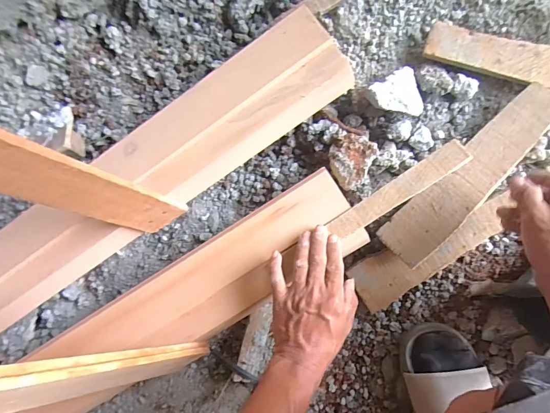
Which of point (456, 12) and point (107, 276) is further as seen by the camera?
point (107, 276)

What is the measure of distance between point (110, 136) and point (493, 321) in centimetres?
62.7

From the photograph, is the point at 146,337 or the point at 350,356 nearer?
the point at 146,337

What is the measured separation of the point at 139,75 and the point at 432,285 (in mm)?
538

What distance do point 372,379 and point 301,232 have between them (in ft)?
0.919

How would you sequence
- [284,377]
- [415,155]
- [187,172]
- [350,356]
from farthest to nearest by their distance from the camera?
[350,356]
[415,155]
[187,172]
[284,377]

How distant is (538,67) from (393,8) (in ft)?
0.673

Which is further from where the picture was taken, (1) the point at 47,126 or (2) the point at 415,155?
(1) the point at 47,126

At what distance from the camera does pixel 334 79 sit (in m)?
0.383

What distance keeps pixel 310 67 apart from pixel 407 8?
0.657 ft

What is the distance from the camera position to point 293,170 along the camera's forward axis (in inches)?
19.58

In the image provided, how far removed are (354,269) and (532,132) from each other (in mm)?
290

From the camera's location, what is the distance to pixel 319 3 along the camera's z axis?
1.478ft

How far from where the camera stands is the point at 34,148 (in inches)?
10.98

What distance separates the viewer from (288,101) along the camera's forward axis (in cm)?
39.1

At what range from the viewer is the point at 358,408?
20.23 inches

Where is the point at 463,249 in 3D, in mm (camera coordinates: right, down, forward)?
(259, 58, 444)

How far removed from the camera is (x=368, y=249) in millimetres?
500

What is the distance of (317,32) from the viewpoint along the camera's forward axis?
1.264ft

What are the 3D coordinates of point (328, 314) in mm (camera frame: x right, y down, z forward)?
(57, 113, 351)

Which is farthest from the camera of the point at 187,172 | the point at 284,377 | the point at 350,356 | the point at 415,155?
the point at 350,356

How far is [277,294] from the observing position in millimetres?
377

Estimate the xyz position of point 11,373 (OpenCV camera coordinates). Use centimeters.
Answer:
(-18.4, 11.8, 25.2)
